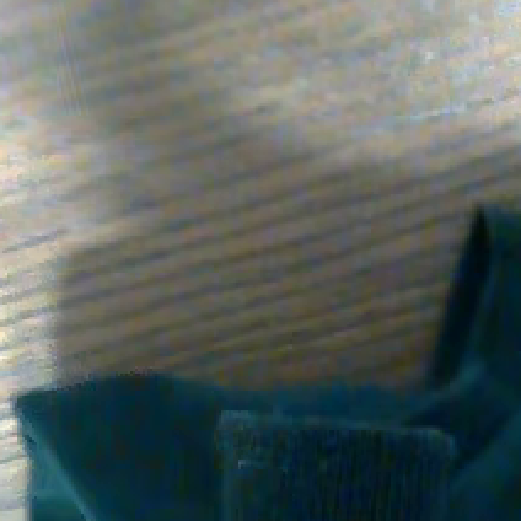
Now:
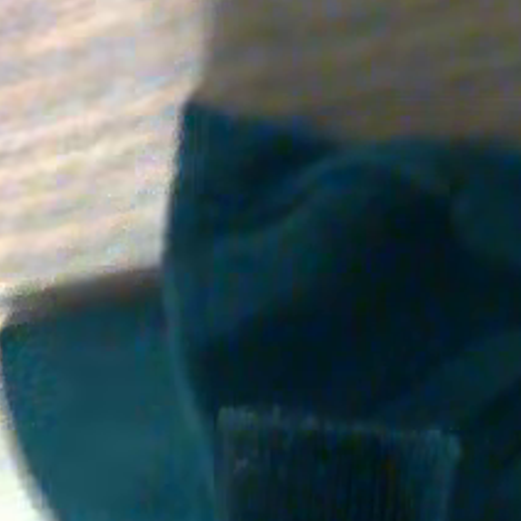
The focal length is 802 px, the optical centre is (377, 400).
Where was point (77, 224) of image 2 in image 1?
out of view
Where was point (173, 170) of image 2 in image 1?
out of view
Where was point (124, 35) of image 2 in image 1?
out of view
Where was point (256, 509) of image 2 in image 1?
on the gripper
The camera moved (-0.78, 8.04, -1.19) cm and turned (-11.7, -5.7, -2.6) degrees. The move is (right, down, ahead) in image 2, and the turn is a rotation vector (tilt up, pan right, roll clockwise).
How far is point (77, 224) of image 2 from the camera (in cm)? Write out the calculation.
Match in image 1: out of view, so can't triangulate
Depth by eye ~ 24.0 cm
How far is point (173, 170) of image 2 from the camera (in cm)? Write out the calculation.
Match in image 1: out of view, so can't triangulate
Depth by eye ~ 23.2 cm
